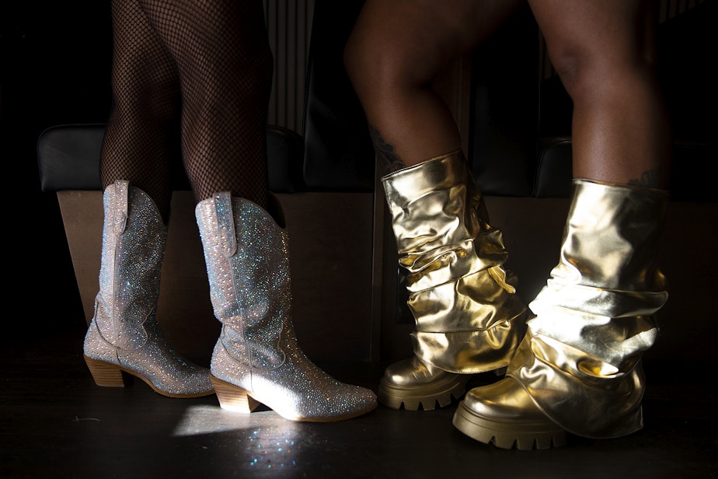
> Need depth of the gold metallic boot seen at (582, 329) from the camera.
1.15 m
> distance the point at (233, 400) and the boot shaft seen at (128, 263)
0.29 m
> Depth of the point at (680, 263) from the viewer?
1.66 m
